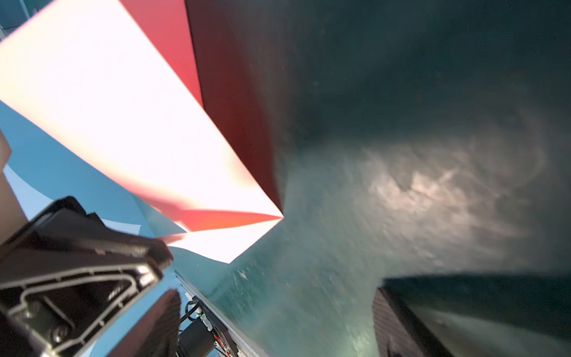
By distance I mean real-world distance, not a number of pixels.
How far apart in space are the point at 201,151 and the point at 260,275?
0.346 feet

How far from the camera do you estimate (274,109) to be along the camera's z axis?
9.1cm

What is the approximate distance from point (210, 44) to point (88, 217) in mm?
127

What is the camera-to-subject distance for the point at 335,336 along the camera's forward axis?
0.485 feet

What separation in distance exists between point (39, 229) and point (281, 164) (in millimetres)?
131

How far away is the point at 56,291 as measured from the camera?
13.9 centimetres

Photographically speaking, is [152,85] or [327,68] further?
[152,85]

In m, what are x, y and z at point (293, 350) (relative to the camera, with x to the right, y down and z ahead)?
(0.006, 0.123, 0.221)

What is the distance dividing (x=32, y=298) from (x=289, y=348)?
0.175m

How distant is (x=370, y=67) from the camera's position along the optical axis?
0.196 ft

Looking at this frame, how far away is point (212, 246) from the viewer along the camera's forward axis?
180 mm

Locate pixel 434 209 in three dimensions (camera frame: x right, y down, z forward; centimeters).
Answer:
(3.5, 0.7, 6.7)

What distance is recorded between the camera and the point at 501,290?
0.066 meters

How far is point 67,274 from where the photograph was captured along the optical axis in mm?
128

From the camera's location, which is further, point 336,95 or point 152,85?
point 152,85

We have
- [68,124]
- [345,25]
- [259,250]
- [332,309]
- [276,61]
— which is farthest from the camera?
[259,250]

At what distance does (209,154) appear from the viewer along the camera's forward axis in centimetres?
12.2

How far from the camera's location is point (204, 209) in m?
0.152

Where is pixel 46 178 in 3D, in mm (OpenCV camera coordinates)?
(-631, -2, 682)

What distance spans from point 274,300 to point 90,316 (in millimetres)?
109

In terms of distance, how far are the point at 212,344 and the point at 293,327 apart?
16.84 inches

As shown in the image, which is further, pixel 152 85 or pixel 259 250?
pixel 259 250

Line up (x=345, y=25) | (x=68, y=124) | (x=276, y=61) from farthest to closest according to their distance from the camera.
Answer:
(x=68, y=124) > (x=276, y=61) > (x=345, y=25)
